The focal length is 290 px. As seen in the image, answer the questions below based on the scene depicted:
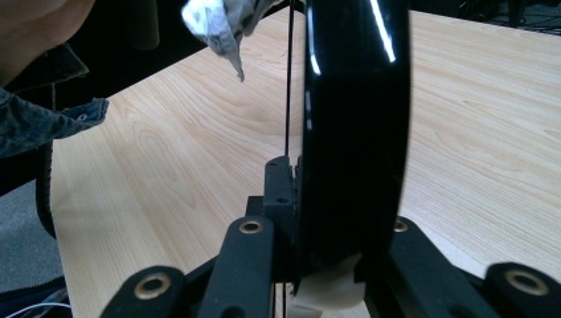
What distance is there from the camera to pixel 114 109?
0.45 m

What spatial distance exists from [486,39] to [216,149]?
1.284ft

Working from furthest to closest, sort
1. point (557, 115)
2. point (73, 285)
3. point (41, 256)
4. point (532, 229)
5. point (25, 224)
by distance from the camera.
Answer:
point (25, 224)
point (41, 256)
point (557, 115)
point (73, 285)
point (532, 229)

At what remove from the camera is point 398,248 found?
0.07 m

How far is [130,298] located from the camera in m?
0.05

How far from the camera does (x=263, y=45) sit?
500 millimetres

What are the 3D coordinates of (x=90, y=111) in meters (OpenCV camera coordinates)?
(-0.151, -0.037, 0.227)

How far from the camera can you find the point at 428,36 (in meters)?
0.42

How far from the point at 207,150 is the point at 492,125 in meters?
0.30

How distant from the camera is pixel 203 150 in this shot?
0.34 metres

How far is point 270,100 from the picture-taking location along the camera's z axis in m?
0.38

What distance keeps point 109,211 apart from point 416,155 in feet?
1.04

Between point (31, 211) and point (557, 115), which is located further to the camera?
point (31, 211)

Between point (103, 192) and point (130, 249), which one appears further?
point (103, 192)

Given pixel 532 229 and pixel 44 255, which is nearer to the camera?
pixel 532 229

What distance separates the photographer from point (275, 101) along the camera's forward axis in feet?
1.25

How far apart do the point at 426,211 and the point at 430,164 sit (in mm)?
52

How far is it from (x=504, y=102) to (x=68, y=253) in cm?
46.6

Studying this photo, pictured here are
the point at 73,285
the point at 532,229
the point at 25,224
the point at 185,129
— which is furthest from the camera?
the point at 25,224

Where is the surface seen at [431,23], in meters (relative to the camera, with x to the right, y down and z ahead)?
(0.237, -0.212, 0.446)

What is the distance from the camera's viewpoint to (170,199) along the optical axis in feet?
0.97

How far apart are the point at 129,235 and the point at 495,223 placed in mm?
315

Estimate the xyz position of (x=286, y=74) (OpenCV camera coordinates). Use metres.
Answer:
(0.009, -0.123, 0.421)
